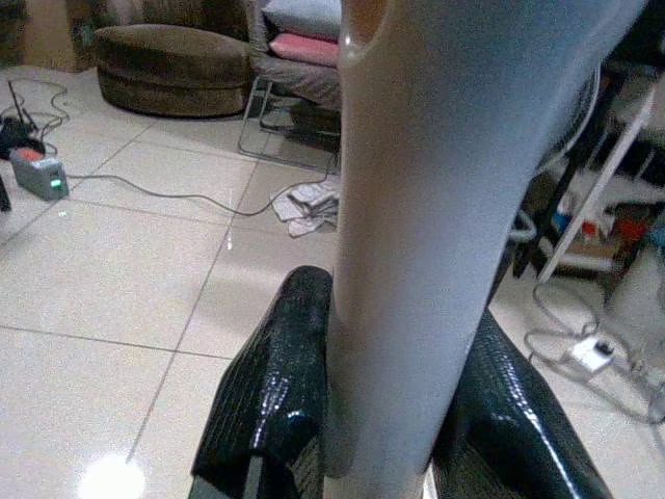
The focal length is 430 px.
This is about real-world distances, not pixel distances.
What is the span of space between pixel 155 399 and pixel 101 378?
11.3cm

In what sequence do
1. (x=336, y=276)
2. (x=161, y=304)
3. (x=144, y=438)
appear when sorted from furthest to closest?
(x=161, y=304) → (x=144, y=438) → (x=336, y=276)

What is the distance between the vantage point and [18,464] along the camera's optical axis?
2.174ft

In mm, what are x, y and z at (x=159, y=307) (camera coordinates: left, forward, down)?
(396, 949, 128)

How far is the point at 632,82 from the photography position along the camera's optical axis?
1032 mm

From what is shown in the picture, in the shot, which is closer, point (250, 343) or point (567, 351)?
point (250, 343)

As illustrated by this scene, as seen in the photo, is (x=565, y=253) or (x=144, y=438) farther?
(x=565, y=253)

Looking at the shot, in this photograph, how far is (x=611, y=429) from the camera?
2.941ft

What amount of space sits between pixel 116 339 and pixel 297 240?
556 millimetres

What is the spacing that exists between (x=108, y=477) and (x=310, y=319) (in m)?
0.78

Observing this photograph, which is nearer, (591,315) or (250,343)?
(250,343)

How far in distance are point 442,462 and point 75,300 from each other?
3.400 ft

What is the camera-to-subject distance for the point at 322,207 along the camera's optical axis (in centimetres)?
133.0

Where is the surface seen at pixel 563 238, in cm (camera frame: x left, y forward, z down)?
(-66.0, 121.6, -3.4)

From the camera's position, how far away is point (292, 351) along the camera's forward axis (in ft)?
0.20

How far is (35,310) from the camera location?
880 millimetres

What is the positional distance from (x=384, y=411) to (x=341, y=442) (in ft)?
0.04

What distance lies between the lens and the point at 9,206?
111.4cm

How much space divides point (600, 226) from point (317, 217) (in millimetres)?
903

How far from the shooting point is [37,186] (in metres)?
1.17

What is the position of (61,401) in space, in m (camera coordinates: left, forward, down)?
(0.487, 0.747, 0.269)

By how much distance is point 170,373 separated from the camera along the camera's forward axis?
82.8 cm

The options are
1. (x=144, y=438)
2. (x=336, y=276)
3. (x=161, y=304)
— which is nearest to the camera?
(x=336, y=276)
